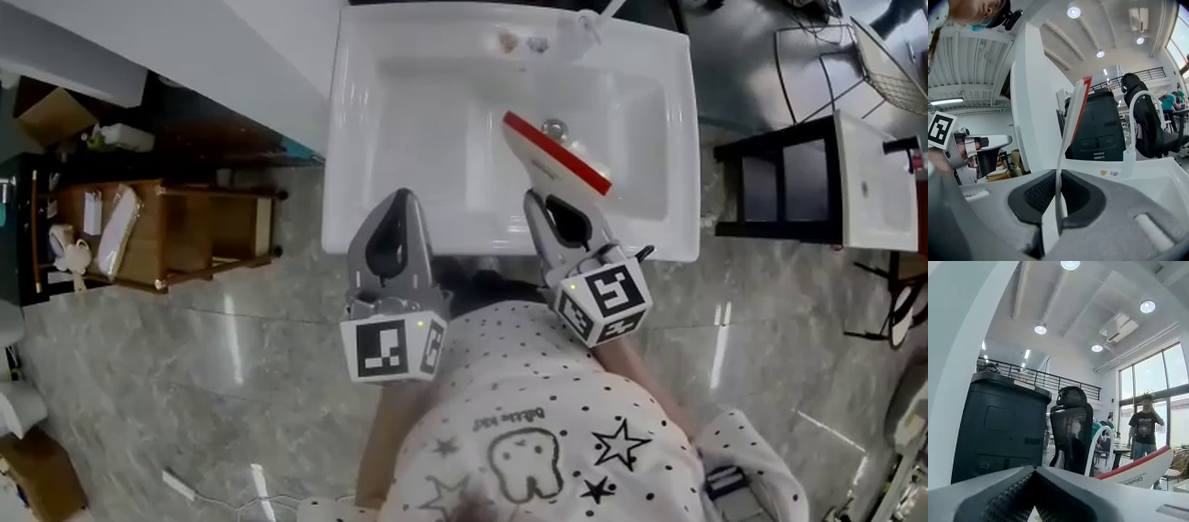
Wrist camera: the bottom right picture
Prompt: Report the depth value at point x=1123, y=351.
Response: 6.19 m

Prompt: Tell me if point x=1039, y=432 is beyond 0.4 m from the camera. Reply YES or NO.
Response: YES

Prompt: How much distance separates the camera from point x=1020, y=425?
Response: 0.73 m

